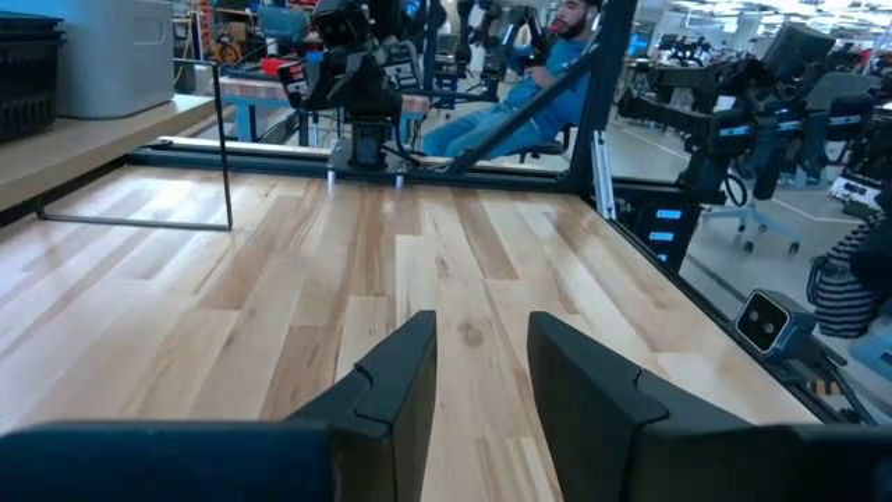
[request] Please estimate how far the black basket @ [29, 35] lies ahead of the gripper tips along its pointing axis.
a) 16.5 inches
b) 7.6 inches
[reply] b
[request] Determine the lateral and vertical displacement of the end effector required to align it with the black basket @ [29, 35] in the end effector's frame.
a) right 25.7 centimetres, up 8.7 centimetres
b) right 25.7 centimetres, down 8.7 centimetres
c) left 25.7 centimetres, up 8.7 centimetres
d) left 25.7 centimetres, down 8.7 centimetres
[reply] c
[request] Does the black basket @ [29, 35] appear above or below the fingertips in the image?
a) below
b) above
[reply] b
